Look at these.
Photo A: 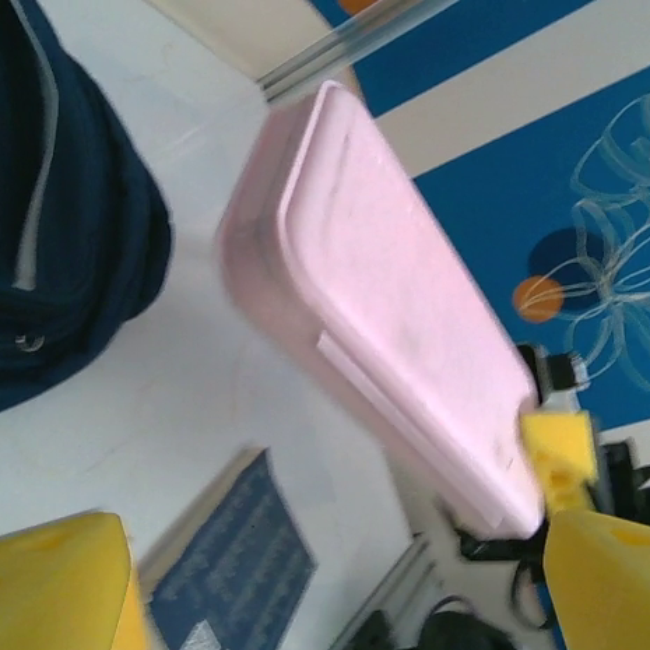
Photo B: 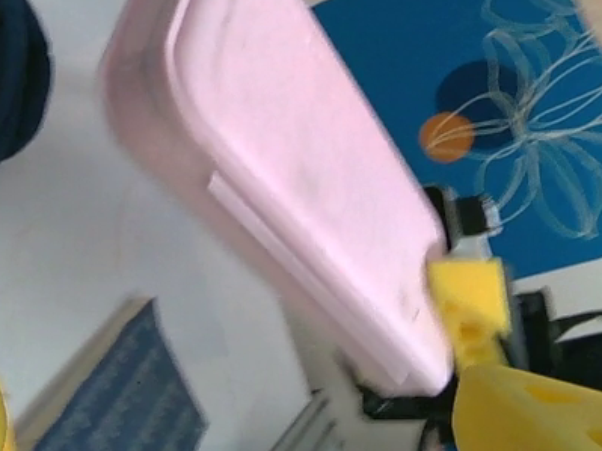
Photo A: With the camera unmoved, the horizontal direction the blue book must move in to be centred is right.
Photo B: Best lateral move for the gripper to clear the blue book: right.
